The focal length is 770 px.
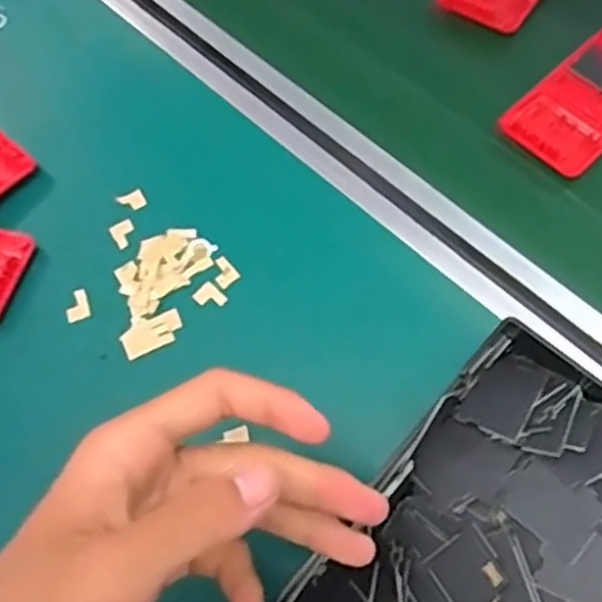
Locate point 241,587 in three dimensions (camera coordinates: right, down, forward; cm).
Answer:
(-2.2, 11.2, 32.0)

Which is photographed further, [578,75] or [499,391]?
[578,75]

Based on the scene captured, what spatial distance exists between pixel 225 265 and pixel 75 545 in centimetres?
22.3

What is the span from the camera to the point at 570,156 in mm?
456

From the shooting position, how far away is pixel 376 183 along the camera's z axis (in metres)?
0.481

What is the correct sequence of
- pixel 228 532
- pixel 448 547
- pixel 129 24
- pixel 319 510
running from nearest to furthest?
pixel 228 532
pixel 319 510
pixel 448 547
pixel 129 24

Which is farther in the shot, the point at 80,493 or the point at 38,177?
the point at 38,177

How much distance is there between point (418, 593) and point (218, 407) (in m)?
0.129

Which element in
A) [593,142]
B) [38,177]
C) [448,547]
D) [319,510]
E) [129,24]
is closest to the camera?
[319,510]

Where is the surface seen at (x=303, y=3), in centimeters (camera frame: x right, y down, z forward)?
(0.2, -23.0, 58.0)

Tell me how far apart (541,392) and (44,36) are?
1.444ft

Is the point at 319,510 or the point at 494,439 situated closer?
the point at 319,510

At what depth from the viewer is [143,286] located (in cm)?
46.8

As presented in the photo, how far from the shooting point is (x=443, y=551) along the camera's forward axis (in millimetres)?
353

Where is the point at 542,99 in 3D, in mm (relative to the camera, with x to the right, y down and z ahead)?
(155, -129, 473)

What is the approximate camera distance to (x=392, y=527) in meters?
0.366

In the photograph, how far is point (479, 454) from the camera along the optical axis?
35.6 centimetres

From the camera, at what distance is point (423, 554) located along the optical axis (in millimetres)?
356

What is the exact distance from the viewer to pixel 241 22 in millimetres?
578

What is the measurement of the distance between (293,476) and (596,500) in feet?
0.438

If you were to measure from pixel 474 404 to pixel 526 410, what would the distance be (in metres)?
0.025

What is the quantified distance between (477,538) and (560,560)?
3.6cm

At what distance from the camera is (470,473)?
1.171 feet
